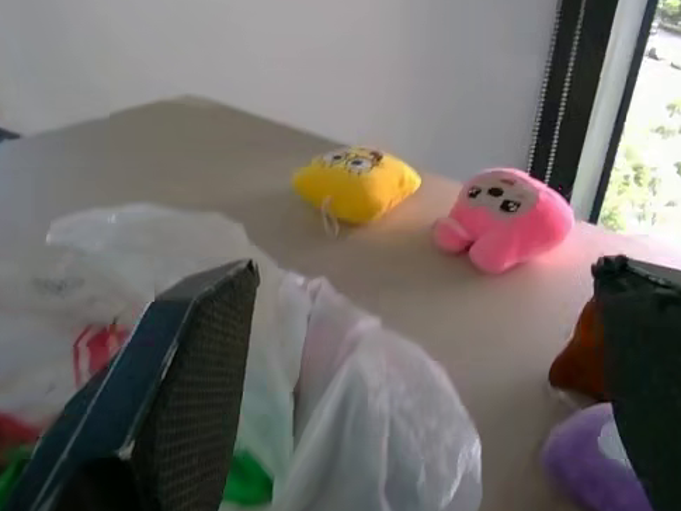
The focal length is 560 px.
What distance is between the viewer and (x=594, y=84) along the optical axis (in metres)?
0.671

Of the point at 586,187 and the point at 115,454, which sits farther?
the point at 586,187

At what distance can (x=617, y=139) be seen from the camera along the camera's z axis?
2.666 feet

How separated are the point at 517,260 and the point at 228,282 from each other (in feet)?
1.177

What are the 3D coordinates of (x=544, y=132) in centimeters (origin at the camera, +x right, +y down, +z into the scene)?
(27.8, -16.8, 73.6)

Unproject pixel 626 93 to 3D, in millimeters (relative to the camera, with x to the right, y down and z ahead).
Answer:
(414, -234, 766)

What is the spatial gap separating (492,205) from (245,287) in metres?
0.367

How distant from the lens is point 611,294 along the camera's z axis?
0.093 meters

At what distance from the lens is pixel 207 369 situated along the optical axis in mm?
78

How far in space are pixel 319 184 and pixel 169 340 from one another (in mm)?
421

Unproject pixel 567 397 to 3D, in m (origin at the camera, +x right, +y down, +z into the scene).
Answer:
(0.121, 0.076, 0.290)

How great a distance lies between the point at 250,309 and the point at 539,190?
1.257 feet

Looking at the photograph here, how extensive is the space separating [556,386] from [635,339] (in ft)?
0.774

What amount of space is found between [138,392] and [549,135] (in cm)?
75.9

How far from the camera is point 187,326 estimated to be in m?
0.073

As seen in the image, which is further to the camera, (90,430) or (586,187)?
(586,187)

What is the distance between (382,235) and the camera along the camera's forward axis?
1.495 feet

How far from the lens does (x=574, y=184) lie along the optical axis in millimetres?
749

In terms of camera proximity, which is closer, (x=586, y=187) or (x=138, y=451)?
(x=138, y=451)

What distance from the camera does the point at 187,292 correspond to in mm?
81

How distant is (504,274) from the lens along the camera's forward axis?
0.413 m
